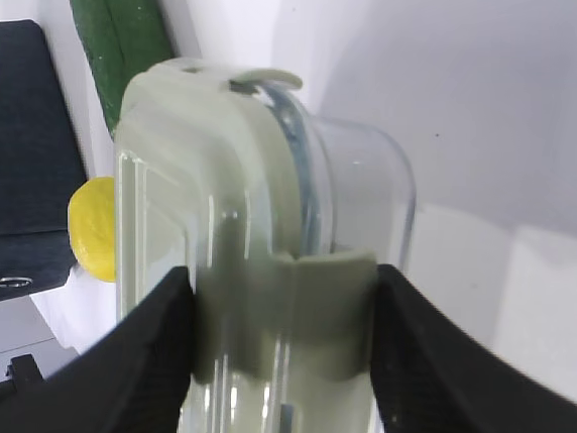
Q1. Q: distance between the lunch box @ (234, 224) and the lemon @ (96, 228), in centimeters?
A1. 22.9 cm

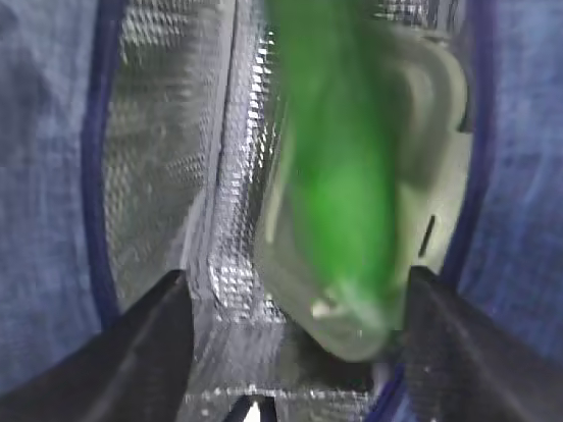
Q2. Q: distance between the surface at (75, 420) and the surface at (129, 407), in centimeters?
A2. 1.6 cm

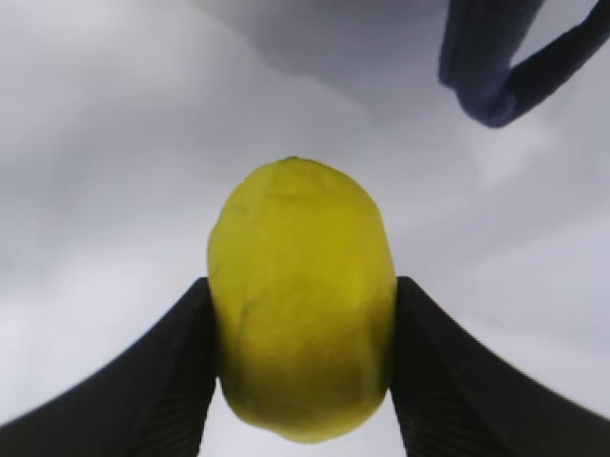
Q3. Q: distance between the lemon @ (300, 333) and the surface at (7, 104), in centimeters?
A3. 17.5 cm

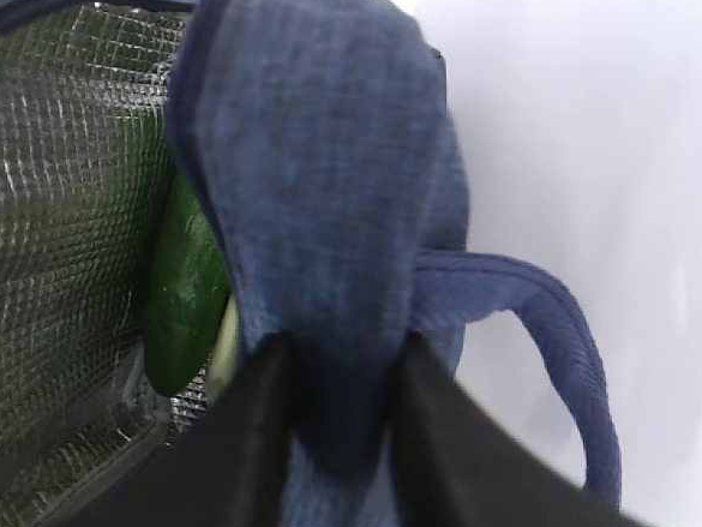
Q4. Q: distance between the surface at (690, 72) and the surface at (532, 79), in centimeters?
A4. 6.0 cm

